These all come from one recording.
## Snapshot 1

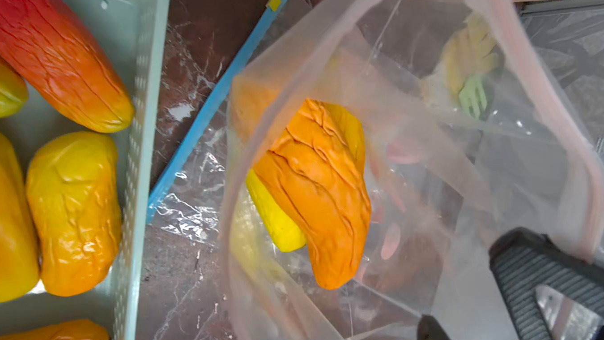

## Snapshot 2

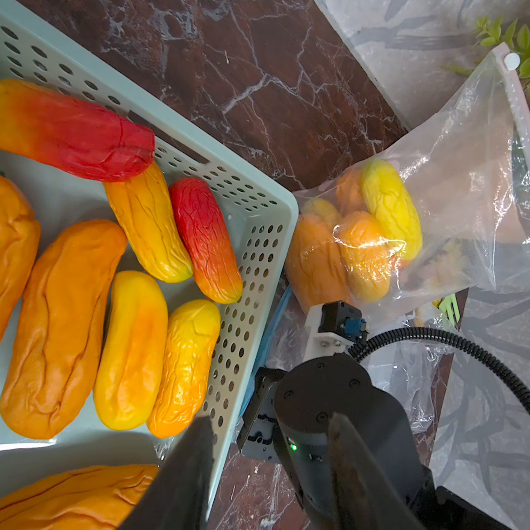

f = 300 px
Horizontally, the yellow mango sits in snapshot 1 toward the left.
